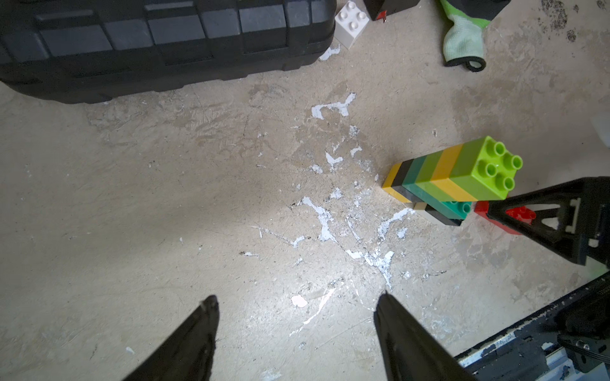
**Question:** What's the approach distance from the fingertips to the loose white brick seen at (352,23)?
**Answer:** Around 0.236 m to go.

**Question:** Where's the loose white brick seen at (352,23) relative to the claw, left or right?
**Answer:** For the loose white brick seen at (352,23), it's right.

